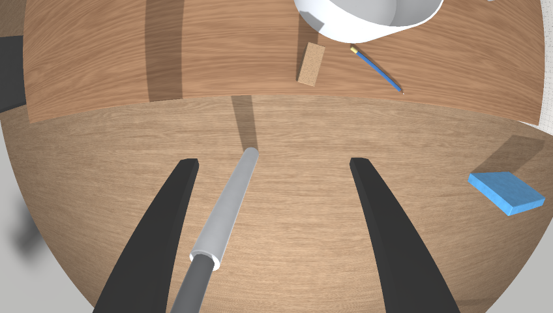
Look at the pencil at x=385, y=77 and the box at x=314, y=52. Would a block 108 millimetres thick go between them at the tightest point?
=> No.
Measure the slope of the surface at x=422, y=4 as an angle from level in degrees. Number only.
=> 90
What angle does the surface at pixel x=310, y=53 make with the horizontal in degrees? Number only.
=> 0
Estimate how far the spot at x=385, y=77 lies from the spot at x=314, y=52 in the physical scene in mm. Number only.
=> 175
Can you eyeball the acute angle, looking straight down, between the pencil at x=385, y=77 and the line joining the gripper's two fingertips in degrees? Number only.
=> 34
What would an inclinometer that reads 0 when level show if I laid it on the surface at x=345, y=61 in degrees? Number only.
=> 0
